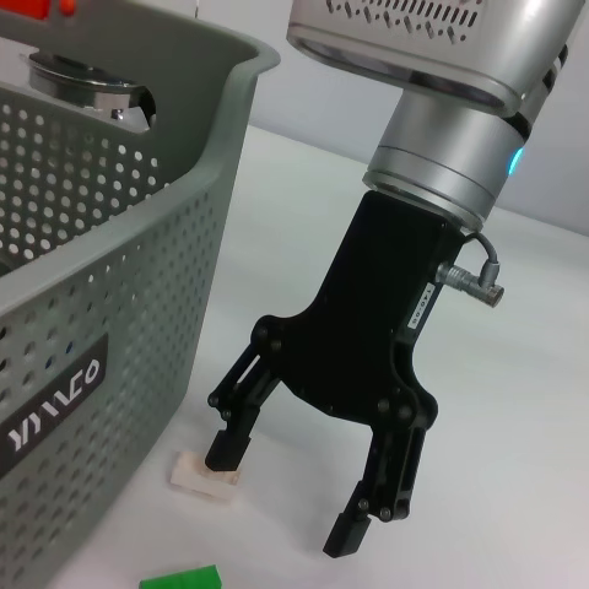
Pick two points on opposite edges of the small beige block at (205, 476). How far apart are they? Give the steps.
Physical size ≈ 3.1 cm
Edge pixels: (173, 465), (236, 487)
Apparent size = √((236 - 173)² + (487 - 465)²) = 67 px
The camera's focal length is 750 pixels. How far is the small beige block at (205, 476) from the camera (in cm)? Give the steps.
Distance from the camera = focal length · physical size / apparent size = 750 · 3.1 / 67 = 34.7 cm
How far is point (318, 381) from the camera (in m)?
0.30
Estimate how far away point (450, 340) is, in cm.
54.4
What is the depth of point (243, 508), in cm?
35.4
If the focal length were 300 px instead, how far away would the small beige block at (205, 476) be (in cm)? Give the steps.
Distance from the camera = focal length · physical size / apparent size = 300 · 3.1 / 67 = 13.9 cm
